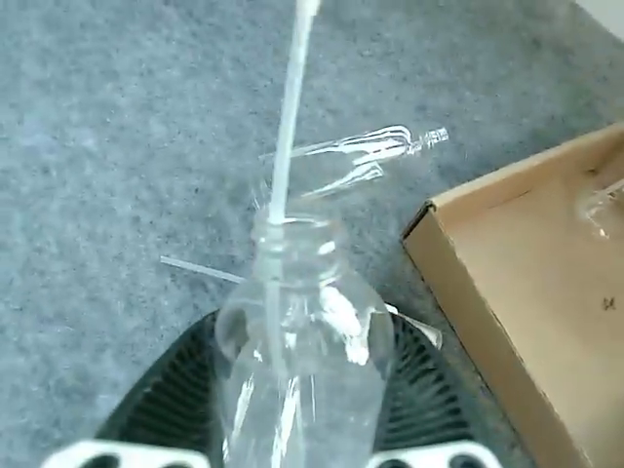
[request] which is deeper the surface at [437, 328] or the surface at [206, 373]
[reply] surface at [437, 328]
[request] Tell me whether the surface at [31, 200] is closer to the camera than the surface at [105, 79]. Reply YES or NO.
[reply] YES.
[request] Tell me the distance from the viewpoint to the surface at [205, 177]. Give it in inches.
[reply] 9.3
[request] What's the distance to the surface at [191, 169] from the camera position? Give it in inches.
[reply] 9.3
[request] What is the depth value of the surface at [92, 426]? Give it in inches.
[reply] 7.0
